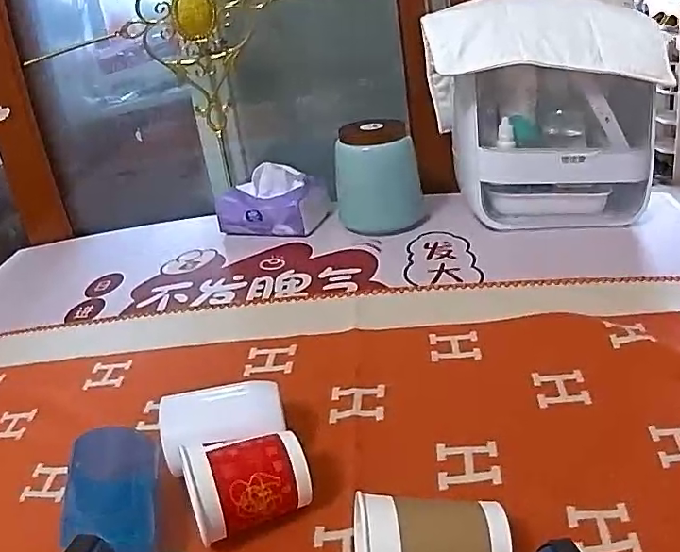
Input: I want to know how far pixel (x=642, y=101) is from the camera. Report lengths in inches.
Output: 25.9
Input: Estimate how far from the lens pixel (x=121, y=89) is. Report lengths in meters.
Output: 0.877
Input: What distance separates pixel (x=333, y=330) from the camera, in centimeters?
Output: 58.7
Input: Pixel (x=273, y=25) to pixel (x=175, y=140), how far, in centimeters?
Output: 24.9
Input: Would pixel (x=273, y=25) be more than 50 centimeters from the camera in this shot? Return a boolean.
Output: true
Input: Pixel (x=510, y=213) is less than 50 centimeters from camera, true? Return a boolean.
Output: false
